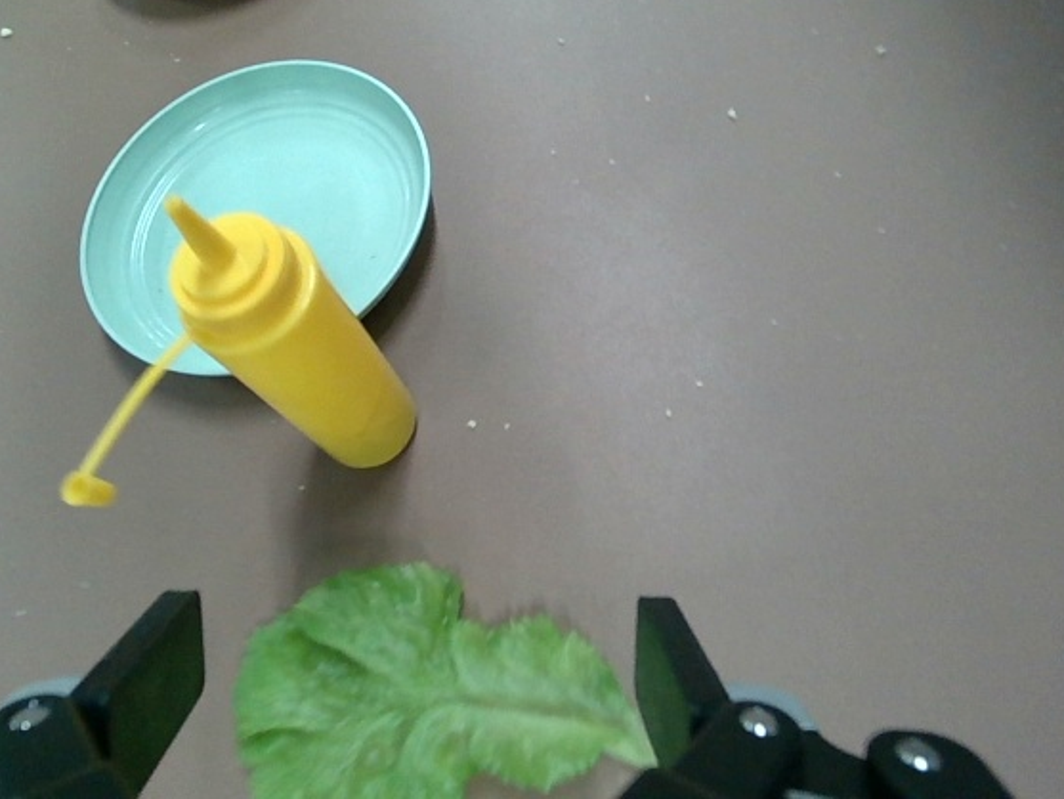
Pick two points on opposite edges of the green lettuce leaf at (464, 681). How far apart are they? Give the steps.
True size ≈ 15.7 cm
Endpoints: (237, 681), (616, 681)
Size in pixels = 616 − 237 = 379 px
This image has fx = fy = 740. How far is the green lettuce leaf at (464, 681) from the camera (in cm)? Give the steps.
Depth = focal length × true size ÷ size in pixels = 740 × 15.7 ÷ 379 = 30.7 cm
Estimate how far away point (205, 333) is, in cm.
22.5
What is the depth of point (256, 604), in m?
0.332
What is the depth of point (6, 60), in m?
0.524
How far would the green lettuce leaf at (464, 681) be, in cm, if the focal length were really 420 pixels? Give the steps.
Depth = focal length × true size ÷ size in pixels = 420 × 15.7 ÷ 379 = 17.4 cm
